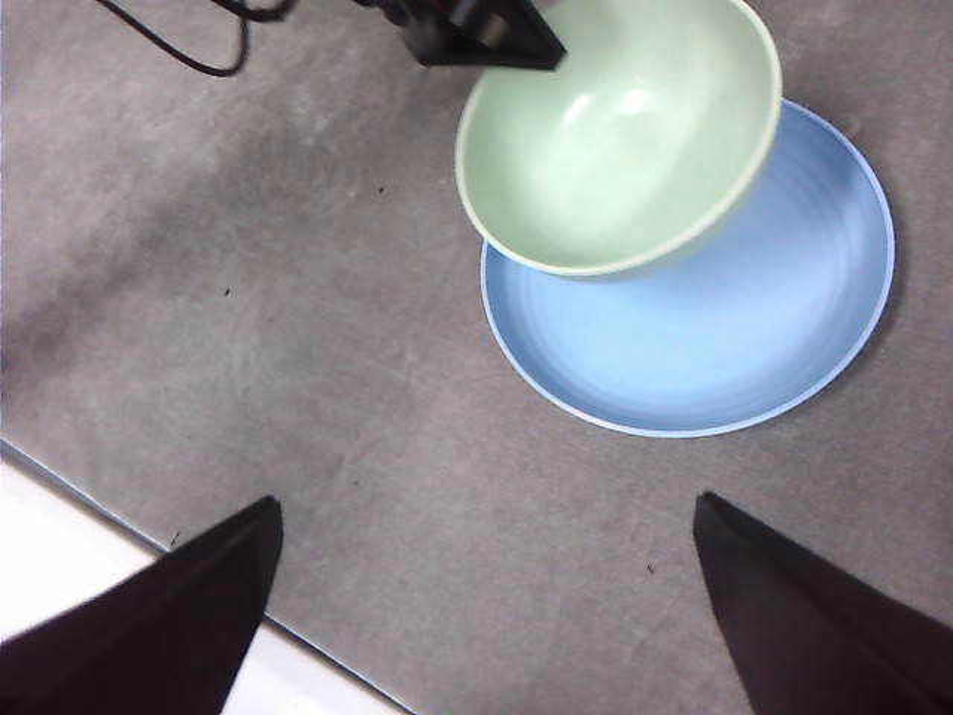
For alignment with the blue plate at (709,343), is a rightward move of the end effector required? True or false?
true
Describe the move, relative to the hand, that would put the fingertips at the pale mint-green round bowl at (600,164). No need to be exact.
right by 6 centimetres, up by 4 centimetres and forward by 25 centimetres
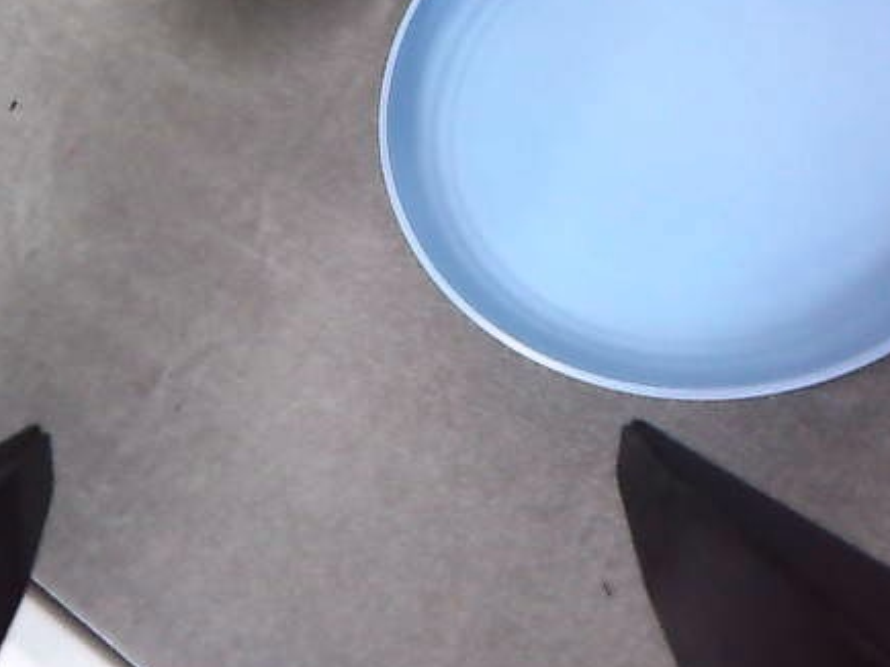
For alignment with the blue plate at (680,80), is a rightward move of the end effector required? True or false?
true
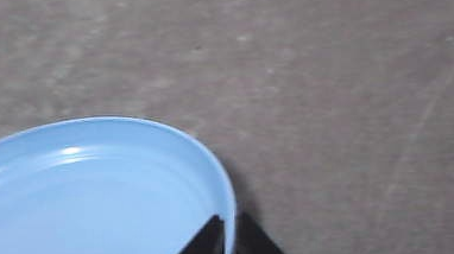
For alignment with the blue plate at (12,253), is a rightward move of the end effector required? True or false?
false
